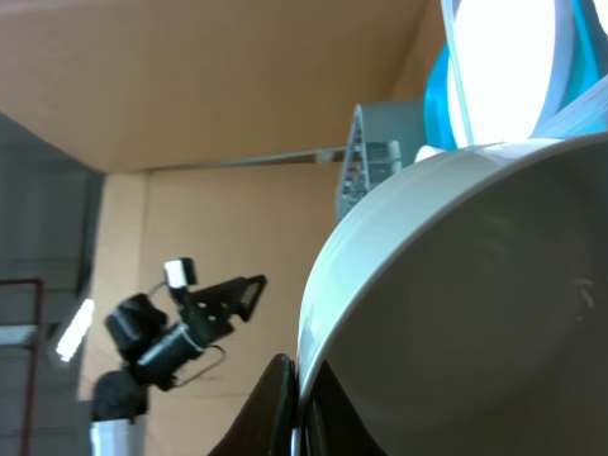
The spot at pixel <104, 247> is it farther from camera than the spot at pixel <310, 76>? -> Yes.
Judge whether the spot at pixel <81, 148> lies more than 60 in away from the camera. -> No.
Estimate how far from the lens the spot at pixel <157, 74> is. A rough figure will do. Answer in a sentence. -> It's 28 in away.
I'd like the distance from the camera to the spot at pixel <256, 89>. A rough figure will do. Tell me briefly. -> 31 in or so.
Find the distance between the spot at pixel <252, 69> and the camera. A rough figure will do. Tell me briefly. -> Roughly 28 in.
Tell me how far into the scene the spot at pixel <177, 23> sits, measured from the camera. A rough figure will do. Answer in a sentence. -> The depth is 23 in.
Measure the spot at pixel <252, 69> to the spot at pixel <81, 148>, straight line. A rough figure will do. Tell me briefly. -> 21 in
